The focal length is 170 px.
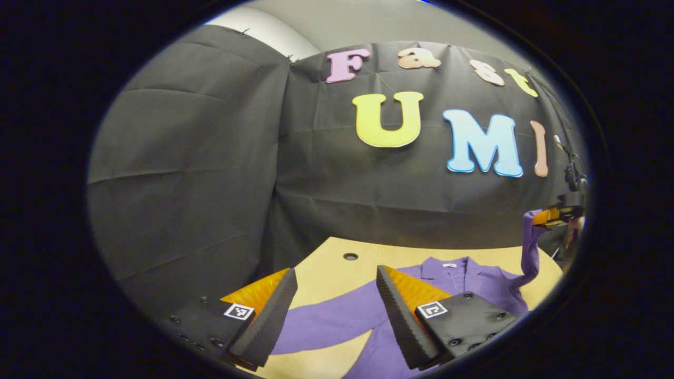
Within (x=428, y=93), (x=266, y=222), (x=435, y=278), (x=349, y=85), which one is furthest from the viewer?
(x=266, y=222)

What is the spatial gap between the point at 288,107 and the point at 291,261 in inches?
48.49

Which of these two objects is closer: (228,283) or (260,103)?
(228,283)

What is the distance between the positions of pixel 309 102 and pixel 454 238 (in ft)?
3.922

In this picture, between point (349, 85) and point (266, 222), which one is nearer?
point (349, 85)

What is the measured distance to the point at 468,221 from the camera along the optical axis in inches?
22.11

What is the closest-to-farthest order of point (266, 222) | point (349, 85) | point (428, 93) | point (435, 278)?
point (435, 278)
point (428, 93)
point (349, 85)
point (266, 222)

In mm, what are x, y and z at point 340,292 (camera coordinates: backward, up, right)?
(-390, -311, 11)

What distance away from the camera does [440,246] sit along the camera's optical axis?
0.625 metres

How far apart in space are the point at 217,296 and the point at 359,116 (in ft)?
4.450

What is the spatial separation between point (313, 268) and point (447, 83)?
1152mm

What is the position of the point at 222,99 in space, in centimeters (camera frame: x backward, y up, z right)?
(-64.5, 59.8, -63.8)

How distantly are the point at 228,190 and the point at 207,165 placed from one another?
19.6 cm

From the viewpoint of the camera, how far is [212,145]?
25.93 inches

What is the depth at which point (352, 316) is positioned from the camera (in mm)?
293

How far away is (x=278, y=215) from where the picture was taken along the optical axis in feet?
3.457

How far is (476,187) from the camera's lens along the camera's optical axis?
1.780 ft

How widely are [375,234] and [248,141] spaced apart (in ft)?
2.999

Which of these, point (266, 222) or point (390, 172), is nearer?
point (390, 172)

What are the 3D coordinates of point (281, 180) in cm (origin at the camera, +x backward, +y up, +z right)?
(-103.1, 8.9, -34.6)

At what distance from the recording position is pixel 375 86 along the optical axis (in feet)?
2.481

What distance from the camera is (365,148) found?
78.5 cm

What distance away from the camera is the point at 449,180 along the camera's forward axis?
60.4cm
